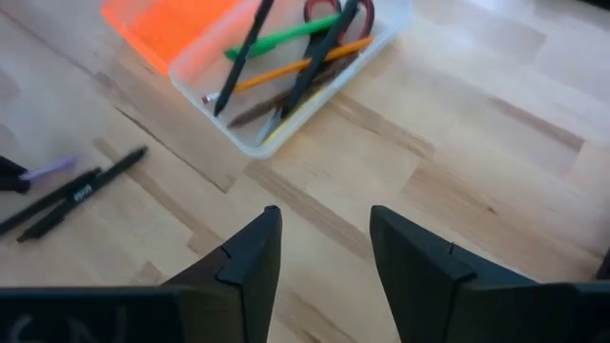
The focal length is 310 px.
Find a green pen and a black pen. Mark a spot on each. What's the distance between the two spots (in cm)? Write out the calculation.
Green pen: at (265, 44), depth: about 31.1 cm
Black pen: at (50, 222), depth: about 29.2 cm
Gap in the image plane: about 26.9 cm
Depth gap = 31.1 - 29.2 = 1.9 cm
Distance = sqrt(gap in the image plane^2 + depth gap^2) = sqrt(26.9^2 + 1.9^2) = 27.0 cm
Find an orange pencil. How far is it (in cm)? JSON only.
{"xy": [337, 52], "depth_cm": 29.8}
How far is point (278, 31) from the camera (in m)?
0.337
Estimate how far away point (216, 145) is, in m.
0.305
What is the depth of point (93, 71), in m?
0.349
